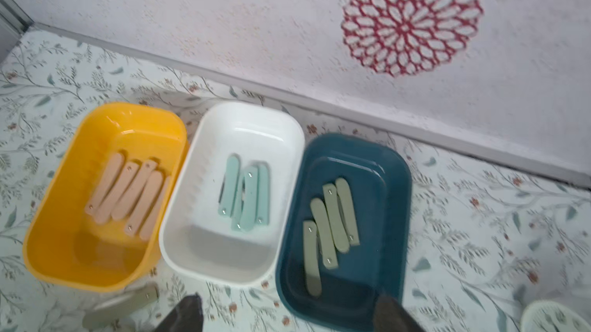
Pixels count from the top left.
Q: Rotate the picture 90 degrees anticlockwise: which edge, bottom or top, is the yellow box at x=51, y=218 now closer to?
[A] top [B] bottom
A: B
Q: Would cropping away the right half of the photo leave the part of the dark blue box at x=395, y=185 in it?
[A] yes [B] no
A: B
